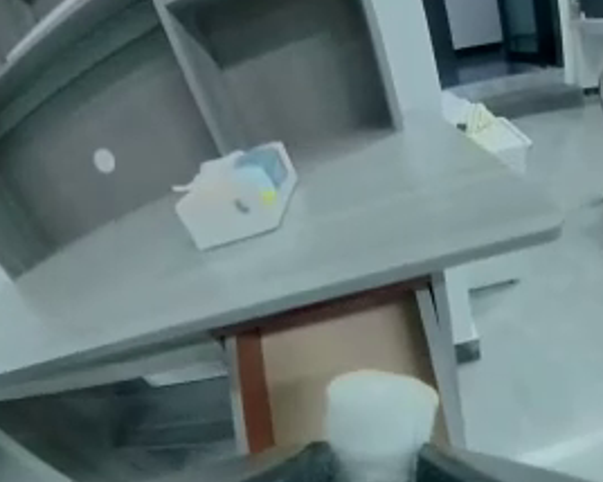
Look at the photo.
Query: delta depth the drawer at x=343, y=356 vs the point at x=381, y=417? Round it.
Result: 21 centimeters.
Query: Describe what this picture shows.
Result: A gripper holds a whitish object near a grey desk with an open drawer, shelf compartments and a white, angular item with blue and yellow parts on its top.
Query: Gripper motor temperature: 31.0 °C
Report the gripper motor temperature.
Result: 31.0 °C
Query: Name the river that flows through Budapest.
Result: The Danube flows through Budapest.
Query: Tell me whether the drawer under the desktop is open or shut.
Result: It is open.
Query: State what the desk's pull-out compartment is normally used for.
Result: It is normally used for storing small items such as stationery or papers.
